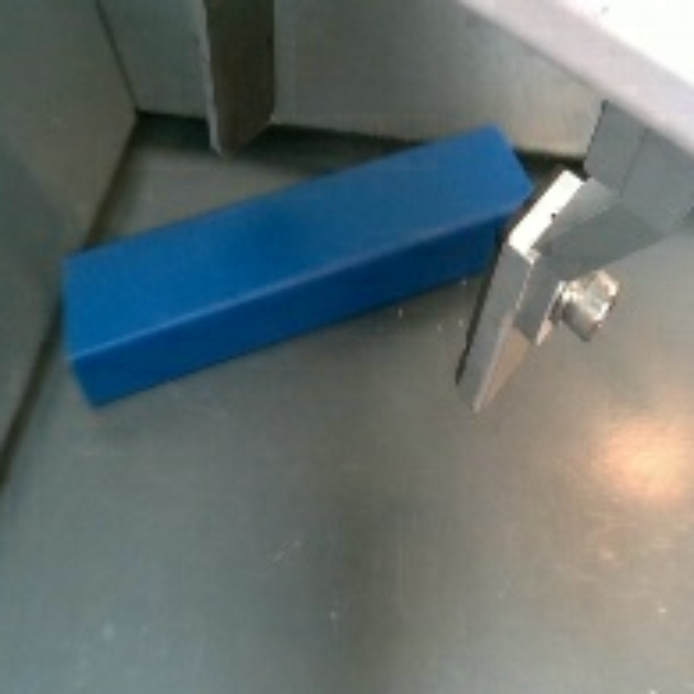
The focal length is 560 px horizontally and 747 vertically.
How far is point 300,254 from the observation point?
17.2cm

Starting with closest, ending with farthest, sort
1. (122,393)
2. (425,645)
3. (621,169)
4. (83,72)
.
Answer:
(621,169)
(425,645)
(122,393)
(83,72)

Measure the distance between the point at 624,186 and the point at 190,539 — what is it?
122 mm

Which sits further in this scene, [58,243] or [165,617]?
[58,243]

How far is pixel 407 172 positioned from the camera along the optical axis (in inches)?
7.41

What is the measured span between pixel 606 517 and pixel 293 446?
8.9 cm

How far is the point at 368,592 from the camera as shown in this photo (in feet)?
0.485

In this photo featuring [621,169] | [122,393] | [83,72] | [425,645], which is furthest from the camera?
[83,72]

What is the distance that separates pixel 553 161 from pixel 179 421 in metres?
0.154

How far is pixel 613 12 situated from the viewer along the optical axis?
0.212 feet

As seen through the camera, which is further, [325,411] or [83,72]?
[83,72]

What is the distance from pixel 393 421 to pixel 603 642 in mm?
69

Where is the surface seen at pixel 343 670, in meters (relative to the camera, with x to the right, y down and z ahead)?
(-0.001, 0.061, 0.139)

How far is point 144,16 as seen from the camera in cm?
21.2

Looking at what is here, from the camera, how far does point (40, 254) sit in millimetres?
175

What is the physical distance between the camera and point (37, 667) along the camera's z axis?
13.6 centimetres

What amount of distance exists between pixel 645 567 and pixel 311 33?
171 mm

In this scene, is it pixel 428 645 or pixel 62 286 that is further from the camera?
pixel 62 286

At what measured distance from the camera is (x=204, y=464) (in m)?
0.162

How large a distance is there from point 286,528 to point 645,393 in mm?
115

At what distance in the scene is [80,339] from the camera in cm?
15.6

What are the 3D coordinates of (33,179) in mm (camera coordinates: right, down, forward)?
(-104, -42, 178)

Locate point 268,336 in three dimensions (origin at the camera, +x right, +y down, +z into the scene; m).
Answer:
(-0.025, -0.003, 0.175)
